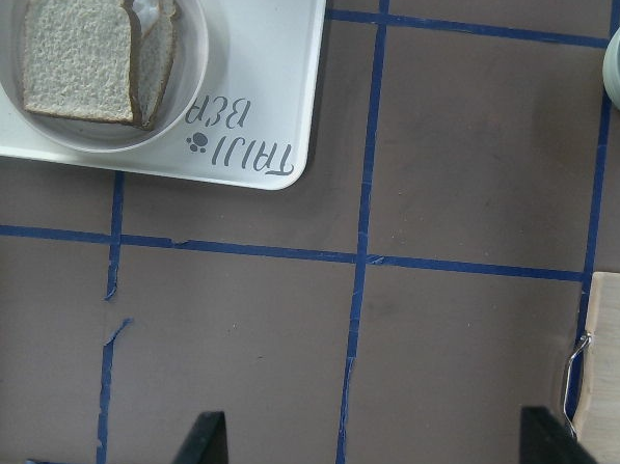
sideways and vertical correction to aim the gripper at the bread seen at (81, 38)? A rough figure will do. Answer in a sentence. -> Lining the jaws up with the bread seen at (81, 38) requires a translation of 239 mm left and 212 mm up.
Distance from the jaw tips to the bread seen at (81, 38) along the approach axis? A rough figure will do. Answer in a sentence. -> The along-axis distance from the fingertips to the bread seen at (81, 38) works out to 293 mm.
